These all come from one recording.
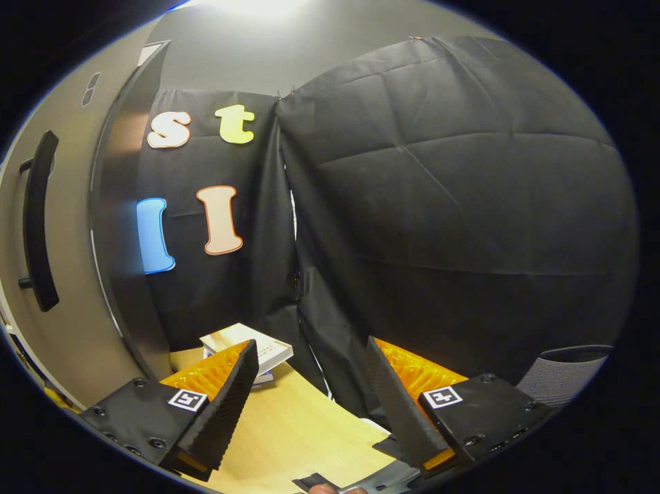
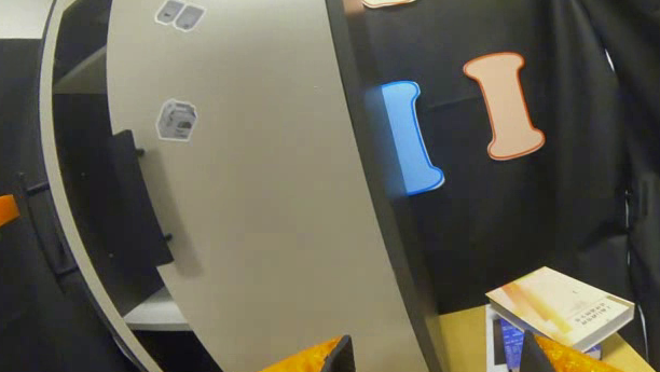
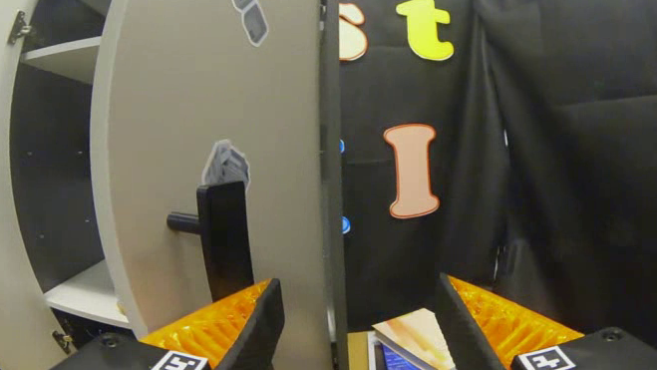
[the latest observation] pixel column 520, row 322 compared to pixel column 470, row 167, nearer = pixel column 520, row 322
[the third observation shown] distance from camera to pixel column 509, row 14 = 74.6 cm
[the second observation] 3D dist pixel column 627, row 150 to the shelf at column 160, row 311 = 111.0 cm
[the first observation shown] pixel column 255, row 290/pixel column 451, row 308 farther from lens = pixel column 255, row 290
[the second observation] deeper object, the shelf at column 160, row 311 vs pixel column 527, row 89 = pixel column 527, row 89
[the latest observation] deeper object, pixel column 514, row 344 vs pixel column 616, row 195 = pixel column 616, row 195
